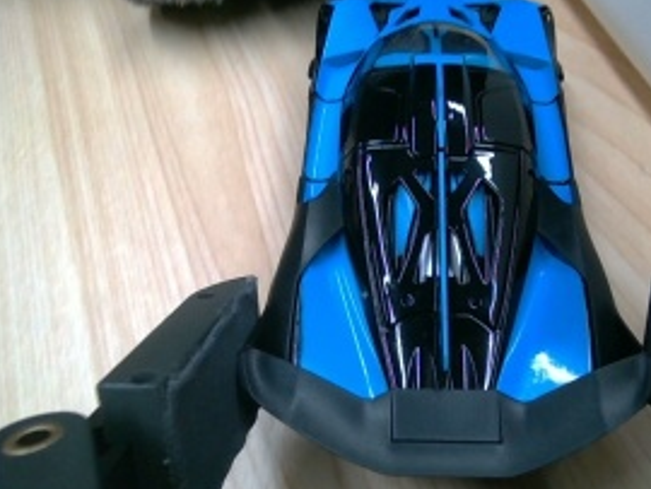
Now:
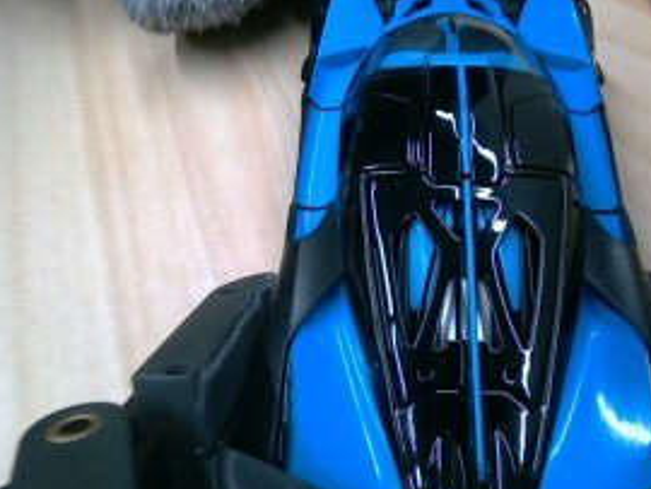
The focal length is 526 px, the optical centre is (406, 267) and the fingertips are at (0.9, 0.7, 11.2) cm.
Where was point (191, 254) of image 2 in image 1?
[161, 221]
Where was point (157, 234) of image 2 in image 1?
[125, 201]
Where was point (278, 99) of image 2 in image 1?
[250, 84]
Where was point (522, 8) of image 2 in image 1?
[496, 17]
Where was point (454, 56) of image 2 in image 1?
[436, 56]
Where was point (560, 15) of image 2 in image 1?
[528, 23]
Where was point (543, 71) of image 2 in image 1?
[511, 69]
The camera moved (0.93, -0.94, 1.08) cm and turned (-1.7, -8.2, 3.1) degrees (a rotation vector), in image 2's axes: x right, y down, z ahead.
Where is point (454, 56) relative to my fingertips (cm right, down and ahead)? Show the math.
In image 1: (436, 56)
Lens distortion: small
With the camera's turn undone = (436, 56) rotated by (1.7, 8.2, -3.1) degrees = (501, 30)
Disparity in x = 501 - 454 = 47 px
Pixels from centre = 501 - 406 = 95 px
Depth = (focal length * move right - pixels from centre * move ahead) / disparity = (526 * 0.93 - 95 * 1.08) / 47 = (489.18 - 102.6) / 47 = 386.58 / 47 = 8.2 cm
Right of the camera = (x - centre x) * depth / focal length = (454 - 406) * 8.2 / 526 = 0.7 cm
Down from the camera = (y - centre y) * depth / focal length = (56 - 267) * 8.2 / 526 = -3.3 cm
From the fingertips = (right, down, depth) - fingertips = (0.7, -3.3, 8.2) - (0.9, 0.7, 11.2) = (-0.2, -4.0, -3.0) cm
Between the fingers? no
